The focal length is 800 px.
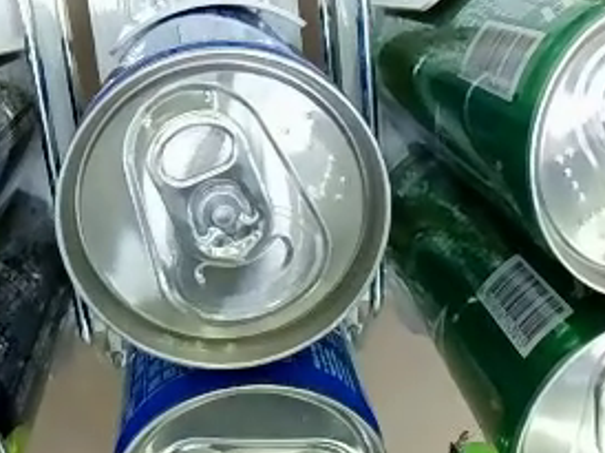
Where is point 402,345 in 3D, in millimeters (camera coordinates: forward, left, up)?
(301, -39, -45)

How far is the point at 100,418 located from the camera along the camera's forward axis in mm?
294

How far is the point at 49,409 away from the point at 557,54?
238 mm

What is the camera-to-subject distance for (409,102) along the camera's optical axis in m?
0.215

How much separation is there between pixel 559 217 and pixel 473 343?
1.92 inches

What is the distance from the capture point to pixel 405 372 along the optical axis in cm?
30.5

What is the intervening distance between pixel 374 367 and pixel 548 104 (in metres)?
0.194

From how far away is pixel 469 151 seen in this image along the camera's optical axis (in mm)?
164

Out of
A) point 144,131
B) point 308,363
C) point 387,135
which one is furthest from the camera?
point 387,135

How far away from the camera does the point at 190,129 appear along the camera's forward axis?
11.8 centimetres

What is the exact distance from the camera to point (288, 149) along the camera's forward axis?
0.120m

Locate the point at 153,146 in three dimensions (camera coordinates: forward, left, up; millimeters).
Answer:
(118, 22, 12)

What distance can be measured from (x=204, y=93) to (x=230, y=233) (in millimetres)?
22

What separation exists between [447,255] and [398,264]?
38 mm

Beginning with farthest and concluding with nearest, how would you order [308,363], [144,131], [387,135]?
[387,135] > [308,363] > [144,131]

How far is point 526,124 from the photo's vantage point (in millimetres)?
126

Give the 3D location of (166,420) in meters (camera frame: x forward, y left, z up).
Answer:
(0.133, 0.023, -0.034)

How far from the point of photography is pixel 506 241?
18.3cm

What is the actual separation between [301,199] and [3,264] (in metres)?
0.108

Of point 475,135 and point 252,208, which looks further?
point 475,135

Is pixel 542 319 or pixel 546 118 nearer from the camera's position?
pixel 546 118

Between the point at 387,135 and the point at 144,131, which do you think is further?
the point at 387,135

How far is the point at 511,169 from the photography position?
0.134 meters
